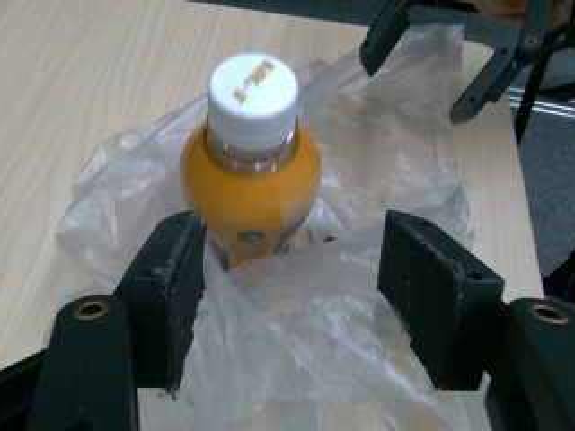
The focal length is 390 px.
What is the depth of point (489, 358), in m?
0.071
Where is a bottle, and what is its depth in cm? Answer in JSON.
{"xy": [248, 164], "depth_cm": 13.7}
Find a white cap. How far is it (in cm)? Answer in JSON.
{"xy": [254, 83], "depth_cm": 12.3}
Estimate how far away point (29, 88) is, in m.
0.344
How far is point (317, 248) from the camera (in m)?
0.171
